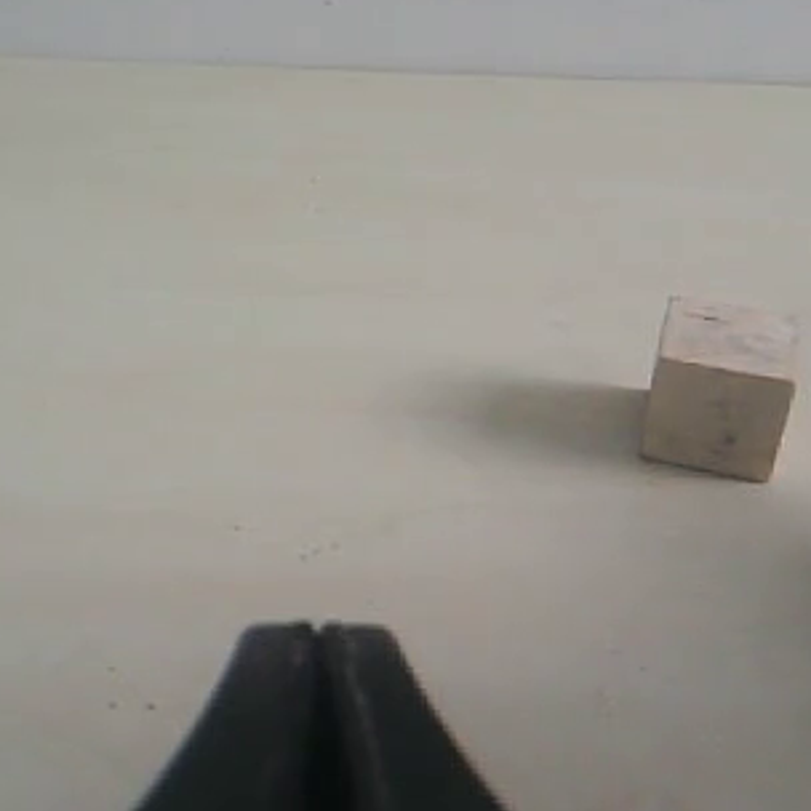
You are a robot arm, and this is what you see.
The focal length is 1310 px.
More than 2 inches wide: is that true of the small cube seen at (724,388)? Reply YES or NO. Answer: NO
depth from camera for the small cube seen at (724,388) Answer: About 15.5 inches
